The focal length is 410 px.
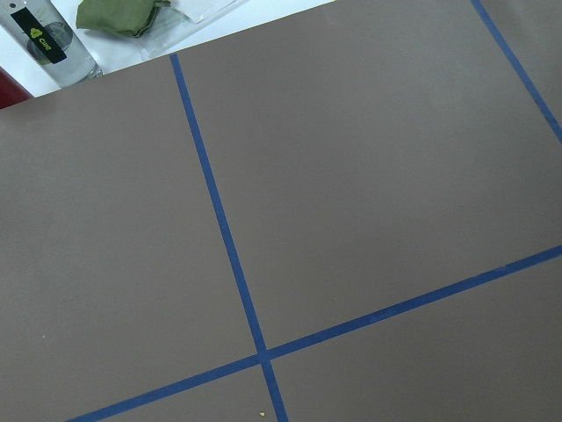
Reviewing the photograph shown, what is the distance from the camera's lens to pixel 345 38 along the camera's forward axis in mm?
528

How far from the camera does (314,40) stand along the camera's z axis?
53.0 cm

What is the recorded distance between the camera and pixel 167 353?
420 millimetres

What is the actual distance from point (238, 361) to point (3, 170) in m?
0.367

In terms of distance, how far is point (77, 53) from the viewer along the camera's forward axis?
564mm

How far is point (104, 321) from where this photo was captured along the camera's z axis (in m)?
0.433

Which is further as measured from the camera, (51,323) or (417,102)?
(417,102)

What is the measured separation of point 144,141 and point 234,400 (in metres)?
0.313

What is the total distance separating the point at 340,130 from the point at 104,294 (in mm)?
324

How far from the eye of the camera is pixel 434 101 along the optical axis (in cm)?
49.2

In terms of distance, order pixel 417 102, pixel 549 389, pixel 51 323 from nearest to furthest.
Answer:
pixel 549 389, pixel 51 323, pixel 417 102

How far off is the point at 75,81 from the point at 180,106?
197 millimetres

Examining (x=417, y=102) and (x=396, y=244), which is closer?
(x=396, y=244)

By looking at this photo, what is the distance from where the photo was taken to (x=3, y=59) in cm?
63.0

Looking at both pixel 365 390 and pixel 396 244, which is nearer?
pixel 365 390

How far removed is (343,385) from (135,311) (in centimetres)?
22.8

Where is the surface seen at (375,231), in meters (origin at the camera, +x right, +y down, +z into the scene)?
(0.102, 0.020, 0.445)

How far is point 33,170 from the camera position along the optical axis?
494mm

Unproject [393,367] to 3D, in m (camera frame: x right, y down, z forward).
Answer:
(0.111, 0.151, 0.402)

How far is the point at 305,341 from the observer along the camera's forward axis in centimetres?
41.5

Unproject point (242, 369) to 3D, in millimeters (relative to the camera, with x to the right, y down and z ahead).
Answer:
(-39, 157, 411)

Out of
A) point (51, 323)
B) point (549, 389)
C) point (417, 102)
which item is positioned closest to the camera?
point (549, 389)

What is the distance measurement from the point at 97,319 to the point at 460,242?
1.297ft
